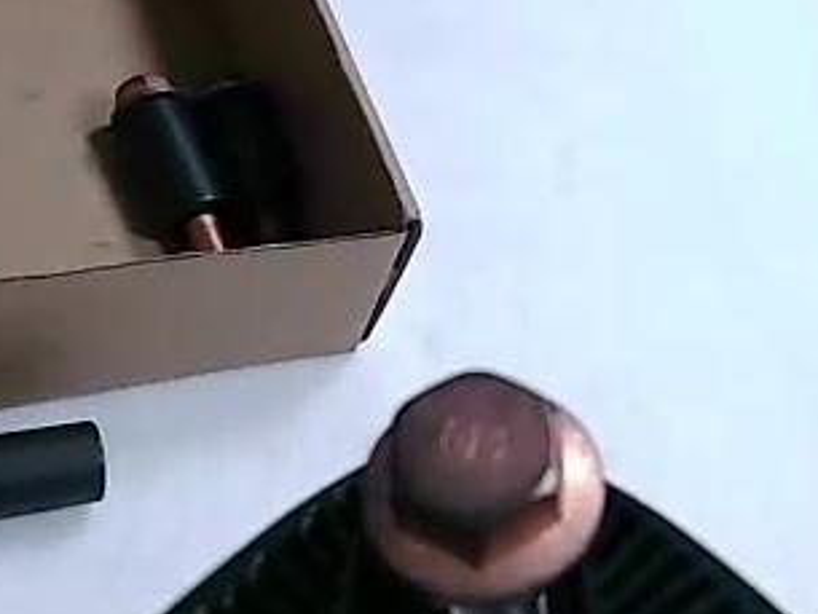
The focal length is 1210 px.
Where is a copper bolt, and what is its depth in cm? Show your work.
Position in the image: (481, 473)
Endpoints: (367, 532), (564, 572)
Size in pixels = √((564 - 367)² + (572 - 532)²) = 201 px
Real size ≈ 1.8 cm
Depth = focal length · real size / size in pixels = 1210 · 1.8 / 201 = 10.8 cm
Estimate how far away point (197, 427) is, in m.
0.293
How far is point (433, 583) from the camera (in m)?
0.110
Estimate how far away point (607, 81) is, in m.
0.435
